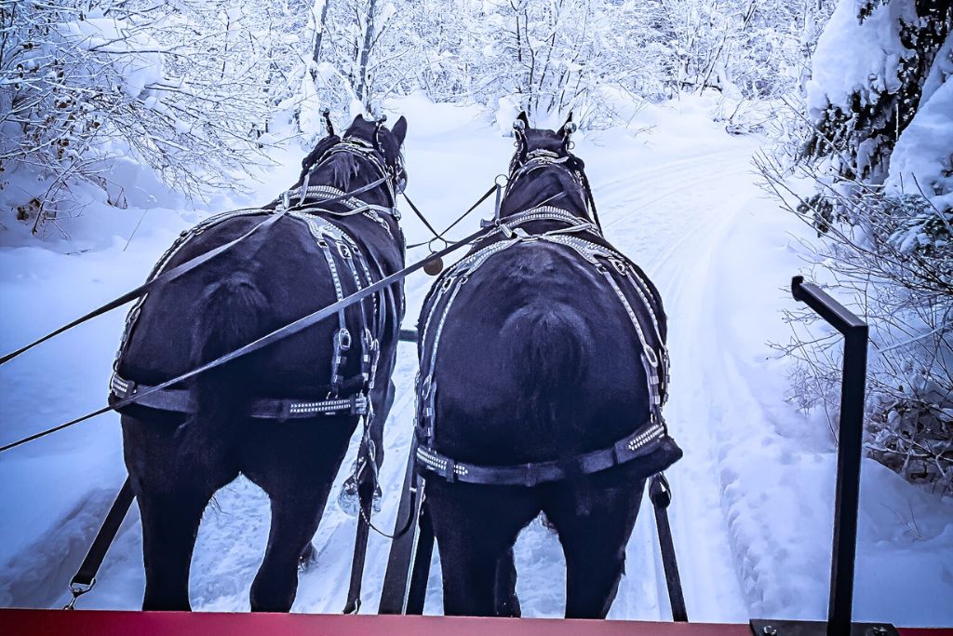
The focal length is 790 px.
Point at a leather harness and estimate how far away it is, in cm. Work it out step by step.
Pixel: (622, 288)
Endpoints: (516, 482), (582, 180)
Apparent size = √((582 − 516)² + (482 − 180)²) = 309 px
Physical size ≈ 87.6 cm
Depth = focal length × physical size / apparent size = 790 × 87.6 / 309 = 224.0 cm
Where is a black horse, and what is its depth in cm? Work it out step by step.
Pixel: (539, 389)
Endpoints: (516, 614), (569, 122)
Apparent size = √((569 − 516)² + (614 − 122)²) = 495 px
Physical size ≈ 130.1 cm
Depth = focal length × physical size / apparent size = 790 × 130.1 / 495 = 207.6 cm
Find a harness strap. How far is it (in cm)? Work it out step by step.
Pixel: (254, 406)
Endpoints: (110, 391), (367, 410)
Apparent size = √((367 − 110)² + (410 − 391)²) = 258 px
Physical size ≈ 73.1 cm
Depth = focal length × physical size / apparent size = 790 × 73.1 / 258 = 223.8 cm
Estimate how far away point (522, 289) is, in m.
2.086
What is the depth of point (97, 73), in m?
2.935
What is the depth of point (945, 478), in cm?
243.5
